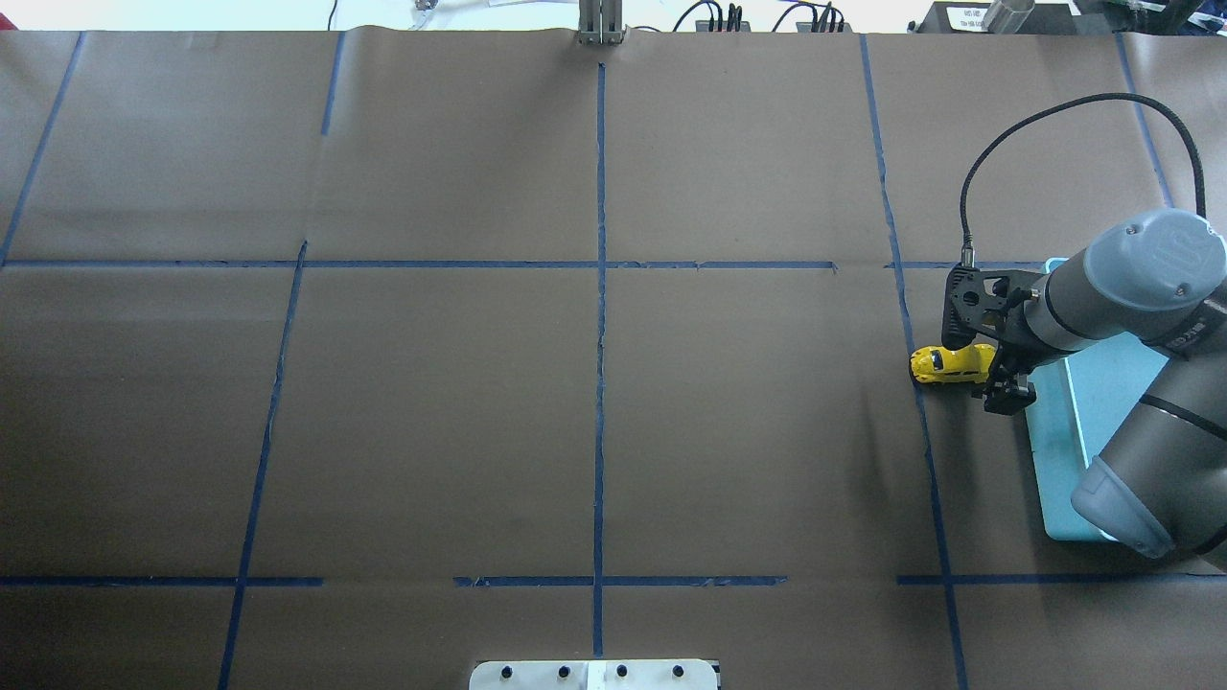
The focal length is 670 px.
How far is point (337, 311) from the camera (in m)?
0.87
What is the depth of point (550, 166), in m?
0.95
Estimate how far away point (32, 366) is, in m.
0.83
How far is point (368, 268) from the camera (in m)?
0.89
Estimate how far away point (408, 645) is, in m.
0.73
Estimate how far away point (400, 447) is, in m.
0.81
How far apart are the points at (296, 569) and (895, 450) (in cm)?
71.5
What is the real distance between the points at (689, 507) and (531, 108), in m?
0.61
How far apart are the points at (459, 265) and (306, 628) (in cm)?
46.5
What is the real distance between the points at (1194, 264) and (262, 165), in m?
1.04
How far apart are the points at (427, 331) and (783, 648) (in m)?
0.57
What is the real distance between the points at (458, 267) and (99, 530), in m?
0.51
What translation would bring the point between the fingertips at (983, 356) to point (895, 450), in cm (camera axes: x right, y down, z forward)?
-9.6, 11.6, 2.1
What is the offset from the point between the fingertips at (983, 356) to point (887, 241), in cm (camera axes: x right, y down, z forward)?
-6.6, -15.5, 12.1
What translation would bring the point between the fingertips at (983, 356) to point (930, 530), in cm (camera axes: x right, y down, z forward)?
-6.9, 20.3, -1.2
